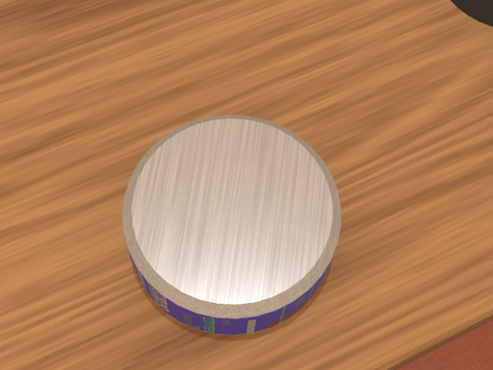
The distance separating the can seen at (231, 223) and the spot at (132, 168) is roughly 6.9 centimetres.
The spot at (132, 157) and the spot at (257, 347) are 10.0 centimetres apart.
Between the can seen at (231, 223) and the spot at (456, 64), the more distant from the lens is the spot at (456, 64).
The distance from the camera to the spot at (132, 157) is 33.2 centimetres.
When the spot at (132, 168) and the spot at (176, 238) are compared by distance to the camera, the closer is the spot at (176, 238).
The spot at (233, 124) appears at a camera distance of 30.1 centimetres.
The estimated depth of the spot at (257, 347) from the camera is 29.9 centimetres.
